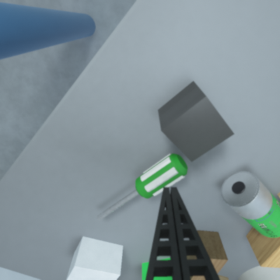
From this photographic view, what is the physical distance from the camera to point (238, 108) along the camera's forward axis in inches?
5.24

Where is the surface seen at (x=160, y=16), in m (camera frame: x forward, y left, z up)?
(0.106, -0.012, 0.069)

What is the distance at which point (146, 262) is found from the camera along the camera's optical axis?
24.7 centimetres

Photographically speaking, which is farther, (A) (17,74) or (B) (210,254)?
(A) (17,74)

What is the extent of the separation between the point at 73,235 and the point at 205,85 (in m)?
0.204

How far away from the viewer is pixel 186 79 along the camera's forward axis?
0.124 meters

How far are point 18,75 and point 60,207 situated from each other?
1.066 m

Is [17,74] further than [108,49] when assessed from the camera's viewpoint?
Yes

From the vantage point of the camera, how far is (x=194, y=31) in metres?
0.109

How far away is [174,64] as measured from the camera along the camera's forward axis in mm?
119

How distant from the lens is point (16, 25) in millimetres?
352

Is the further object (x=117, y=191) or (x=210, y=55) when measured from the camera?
(x=117, y=191)

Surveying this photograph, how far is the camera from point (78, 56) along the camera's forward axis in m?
0.963

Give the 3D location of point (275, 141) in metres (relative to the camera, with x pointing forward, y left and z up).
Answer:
(0.147, -0.110, -0.001)

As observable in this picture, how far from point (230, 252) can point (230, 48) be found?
24.0 cm

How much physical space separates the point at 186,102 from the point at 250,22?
5.9cm

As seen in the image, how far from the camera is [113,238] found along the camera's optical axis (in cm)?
21.9
